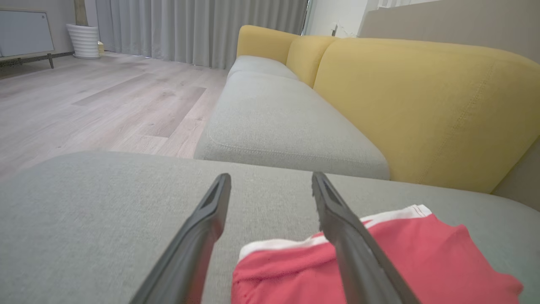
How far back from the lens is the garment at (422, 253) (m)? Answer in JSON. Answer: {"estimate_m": 0.236}
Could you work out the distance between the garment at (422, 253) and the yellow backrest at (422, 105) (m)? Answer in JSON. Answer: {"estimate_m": 0.501}
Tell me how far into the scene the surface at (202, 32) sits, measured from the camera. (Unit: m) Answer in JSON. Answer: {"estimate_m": 3.122}
